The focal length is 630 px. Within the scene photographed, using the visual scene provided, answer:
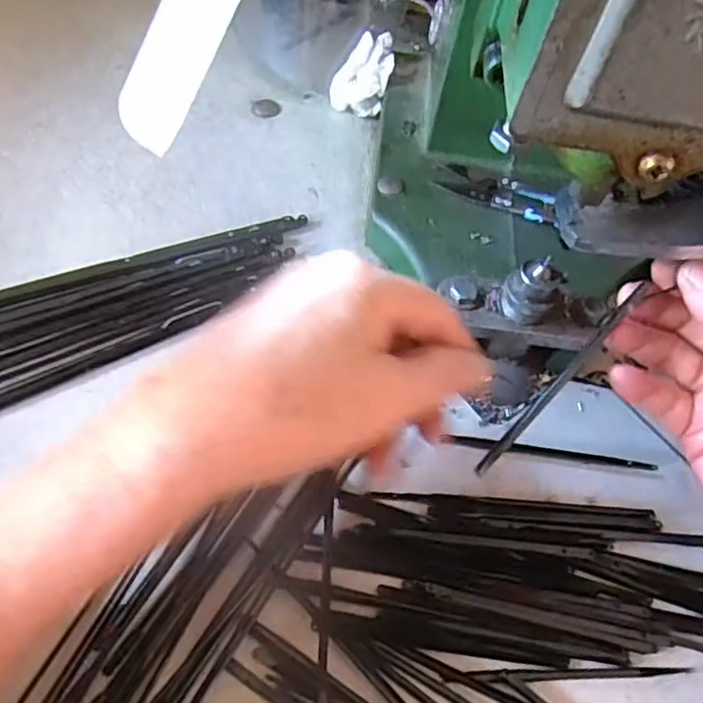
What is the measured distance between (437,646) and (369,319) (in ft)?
0.448

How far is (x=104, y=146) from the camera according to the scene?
14.37 inches

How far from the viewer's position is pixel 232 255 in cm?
32.3

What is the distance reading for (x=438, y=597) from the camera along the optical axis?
0.836ft

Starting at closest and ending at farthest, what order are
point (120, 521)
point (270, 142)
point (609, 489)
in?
point (120, 521) < point (609, 489) < point (270, 142)

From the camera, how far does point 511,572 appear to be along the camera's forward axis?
261 millimetres

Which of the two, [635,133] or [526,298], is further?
[526,298]

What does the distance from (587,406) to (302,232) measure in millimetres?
175

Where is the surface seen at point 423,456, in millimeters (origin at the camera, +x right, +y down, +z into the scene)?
(32, 47, 285)

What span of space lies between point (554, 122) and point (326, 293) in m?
0.081

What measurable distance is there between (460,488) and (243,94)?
286 millimetres

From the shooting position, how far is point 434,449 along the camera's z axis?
0.287 metres

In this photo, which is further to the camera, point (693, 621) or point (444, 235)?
point (444, 235)

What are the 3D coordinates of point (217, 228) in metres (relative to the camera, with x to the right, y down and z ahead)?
(-0.073, -0.067, 0.344)

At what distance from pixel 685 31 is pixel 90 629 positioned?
0.867ft

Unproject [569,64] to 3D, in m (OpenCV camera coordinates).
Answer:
(0.056, -0.074, 0.162)

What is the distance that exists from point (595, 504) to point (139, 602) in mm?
198

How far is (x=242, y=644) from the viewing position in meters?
0.236

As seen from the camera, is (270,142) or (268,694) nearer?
(268,694)

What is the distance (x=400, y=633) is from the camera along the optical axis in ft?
0.803

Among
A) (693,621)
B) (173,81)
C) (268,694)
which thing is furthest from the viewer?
(693,621)

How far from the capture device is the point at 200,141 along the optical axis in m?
0.383

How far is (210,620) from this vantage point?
0.789 ft
